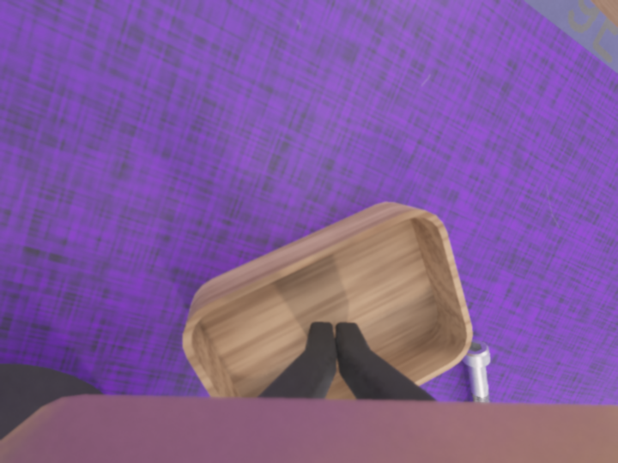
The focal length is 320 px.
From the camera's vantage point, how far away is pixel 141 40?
0.098 m

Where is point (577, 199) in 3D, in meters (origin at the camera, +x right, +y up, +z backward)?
(0.131, 0.016, -0.154)

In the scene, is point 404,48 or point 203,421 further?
point 404,48

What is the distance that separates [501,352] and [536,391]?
40mm

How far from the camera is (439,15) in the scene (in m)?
0.119

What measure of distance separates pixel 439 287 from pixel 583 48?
0.121 metres

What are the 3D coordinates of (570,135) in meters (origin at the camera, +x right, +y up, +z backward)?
(0.120, 0.044, -0.145)

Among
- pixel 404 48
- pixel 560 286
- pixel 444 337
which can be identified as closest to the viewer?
pixel 404 48

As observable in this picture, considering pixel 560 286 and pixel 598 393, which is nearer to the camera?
pixel 560 286

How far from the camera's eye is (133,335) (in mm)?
117

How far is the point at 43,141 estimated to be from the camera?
0.322ft

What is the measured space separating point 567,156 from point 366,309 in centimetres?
11.8

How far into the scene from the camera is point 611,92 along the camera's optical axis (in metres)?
0.145

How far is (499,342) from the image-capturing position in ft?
0.531

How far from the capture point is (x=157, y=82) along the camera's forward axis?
10.2 cm

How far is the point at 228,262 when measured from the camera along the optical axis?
12.0 cm

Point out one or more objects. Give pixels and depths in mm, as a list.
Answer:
- tray (342, 286): 130 mm
- bolt (478, 369): 149 mm

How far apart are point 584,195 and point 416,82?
4.17 inches
